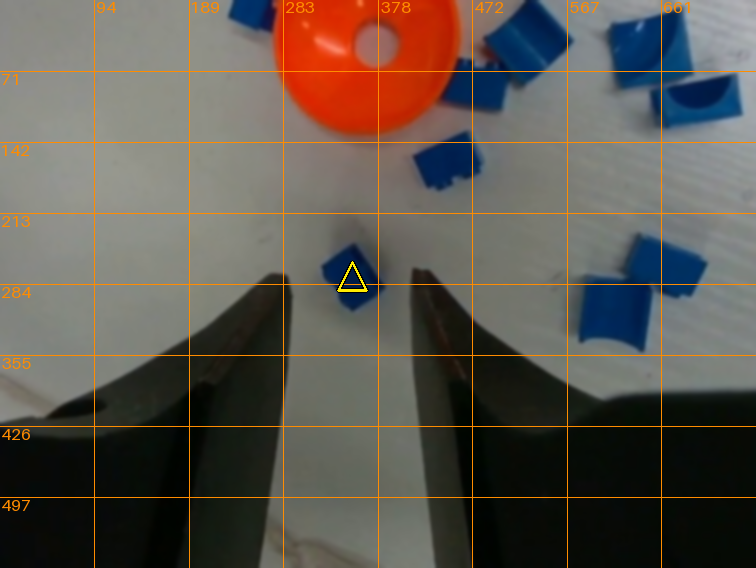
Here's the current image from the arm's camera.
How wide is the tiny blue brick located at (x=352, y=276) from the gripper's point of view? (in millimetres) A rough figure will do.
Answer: about 12 millimetres
